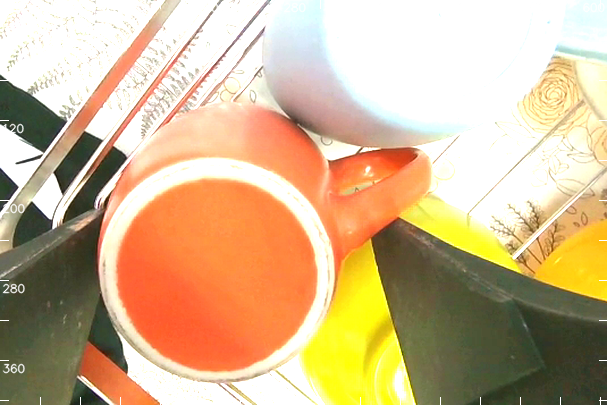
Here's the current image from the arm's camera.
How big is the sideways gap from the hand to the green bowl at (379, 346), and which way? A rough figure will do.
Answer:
Right 5 centimetres.
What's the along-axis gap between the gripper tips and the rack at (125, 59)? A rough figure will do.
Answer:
Roughly 2 centimetres.
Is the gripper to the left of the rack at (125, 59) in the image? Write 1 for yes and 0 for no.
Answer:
0
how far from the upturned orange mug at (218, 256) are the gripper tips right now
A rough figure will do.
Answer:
Roughly 4 centimetres.
